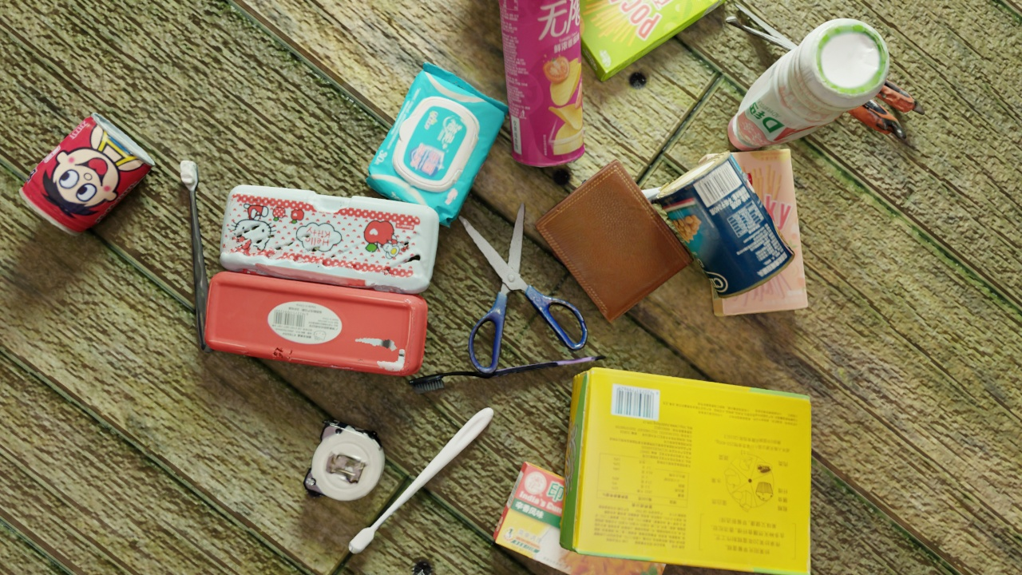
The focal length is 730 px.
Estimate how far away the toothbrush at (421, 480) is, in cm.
68.1
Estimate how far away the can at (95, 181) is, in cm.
65.1
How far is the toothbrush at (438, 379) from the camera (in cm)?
69.2
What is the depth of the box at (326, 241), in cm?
65.4
